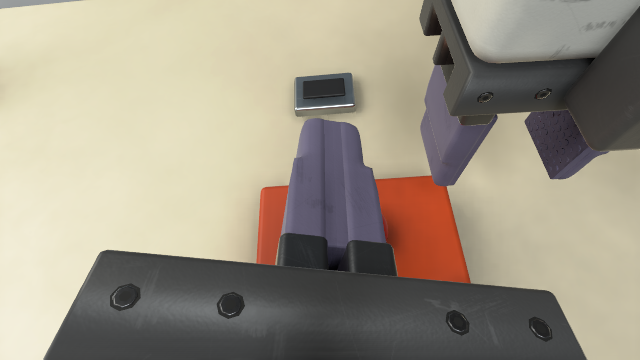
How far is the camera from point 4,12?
0.405 meters

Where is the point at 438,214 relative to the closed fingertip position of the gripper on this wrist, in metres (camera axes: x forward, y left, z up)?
(0.070, -0.070, -0.029)

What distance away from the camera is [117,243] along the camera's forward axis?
9.55 inches

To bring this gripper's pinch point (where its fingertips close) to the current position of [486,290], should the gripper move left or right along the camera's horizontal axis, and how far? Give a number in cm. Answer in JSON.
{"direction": "right", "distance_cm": 3.4}

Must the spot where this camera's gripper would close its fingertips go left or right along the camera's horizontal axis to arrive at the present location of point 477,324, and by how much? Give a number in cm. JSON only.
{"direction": "right", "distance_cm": 3.0}

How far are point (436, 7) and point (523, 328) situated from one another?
0.102 meters

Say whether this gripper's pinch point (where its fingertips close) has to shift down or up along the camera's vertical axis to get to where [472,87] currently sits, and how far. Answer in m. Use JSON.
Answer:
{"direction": "up", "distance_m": 0.019}

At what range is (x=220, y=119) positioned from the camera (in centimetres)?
29.3

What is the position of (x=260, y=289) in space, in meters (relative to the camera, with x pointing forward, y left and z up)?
(0.063, 0.011, -0.020)

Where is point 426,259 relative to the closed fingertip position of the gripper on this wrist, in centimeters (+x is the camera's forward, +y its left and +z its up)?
(5.7, -5.9, -5.3)

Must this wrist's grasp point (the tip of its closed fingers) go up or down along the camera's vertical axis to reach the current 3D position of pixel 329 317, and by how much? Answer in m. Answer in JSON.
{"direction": "down", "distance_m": 0.033}

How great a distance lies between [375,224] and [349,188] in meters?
0.013

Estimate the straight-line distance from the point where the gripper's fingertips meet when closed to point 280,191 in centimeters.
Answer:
9.2

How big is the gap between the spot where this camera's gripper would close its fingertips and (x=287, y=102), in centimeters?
17.9

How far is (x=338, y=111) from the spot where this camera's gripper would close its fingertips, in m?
0.161

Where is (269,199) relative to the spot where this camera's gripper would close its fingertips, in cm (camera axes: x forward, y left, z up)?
(8.4, 3.3, -2.1)

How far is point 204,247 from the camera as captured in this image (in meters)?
0.236

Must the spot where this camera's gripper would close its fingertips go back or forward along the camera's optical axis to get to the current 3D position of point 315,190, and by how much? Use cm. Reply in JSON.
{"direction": "back", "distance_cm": 4.0}

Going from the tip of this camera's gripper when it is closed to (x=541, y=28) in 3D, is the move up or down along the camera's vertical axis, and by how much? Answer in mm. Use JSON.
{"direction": "up", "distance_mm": 29}

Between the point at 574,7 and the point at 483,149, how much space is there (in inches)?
7.57
